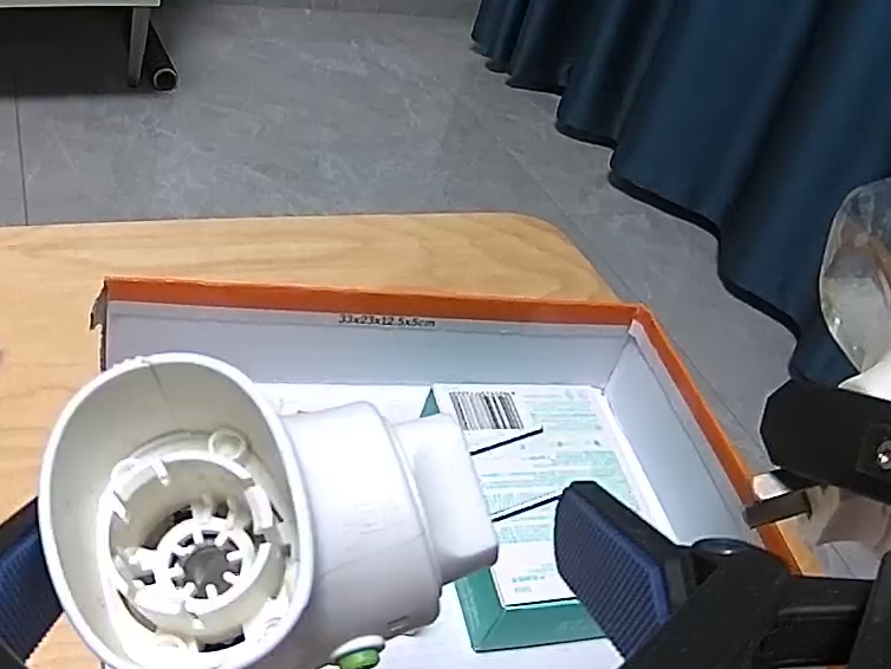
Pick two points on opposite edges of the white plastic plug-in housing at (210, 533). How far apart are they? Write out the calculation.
Physical span ~ 6.0 cm
Edge pixels: (41, 491), (439, 591)
Span in pixels = sqrt((439 - 41)**2 + (591 - 491)**2) = 410 px
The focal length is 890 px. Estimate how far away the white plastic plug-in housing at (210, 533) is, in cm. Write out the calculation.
Depth = focal length * physical span / span in pixels = 890 * 6.0 / 410 = 13.0 cm
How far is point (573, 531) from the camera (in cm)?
13.2
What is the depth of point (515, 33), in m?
1.637
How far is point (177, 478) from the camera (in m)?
0.127
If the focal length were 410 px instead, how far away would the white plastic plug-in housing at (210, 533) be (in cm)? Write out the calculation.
Depth = focal length * physical span / span in pixels = 410 * 6.0 / 410 = 6.0 cm
